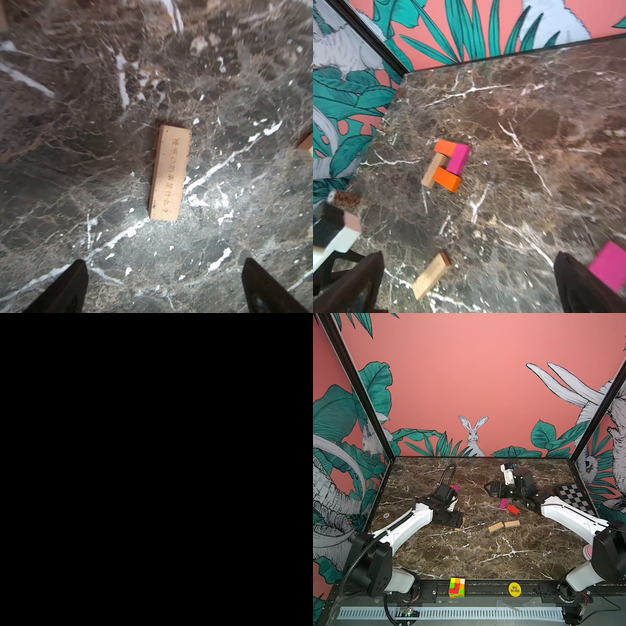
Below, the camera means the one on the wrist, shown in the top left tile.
Ignoring sideways offset, the loose tan block at (168,174) is ahead of the fingertips along the gripper's axis by 7.3 cm.
Viewed through the wrist-mounted camera, the loose tan block at (168,174) is displaced vertically from the gripper's boresight by 0.9 cm up.
To be in line with the loose tan block at (168,174), the fingertips should slide 0.5 cm right.
